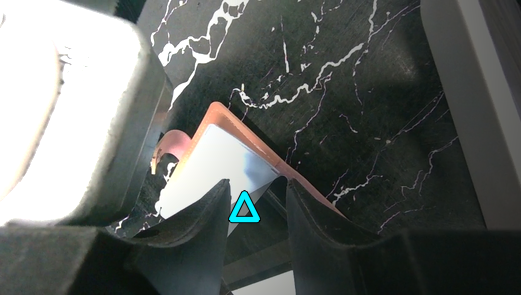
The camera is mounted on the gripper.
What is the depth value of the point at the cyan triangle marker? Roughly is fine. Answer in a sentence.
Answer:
That's 19 cm.
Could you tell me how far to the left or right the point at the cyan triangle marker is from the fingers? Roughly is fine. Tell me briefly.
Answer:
Just about 1 cm to the left.
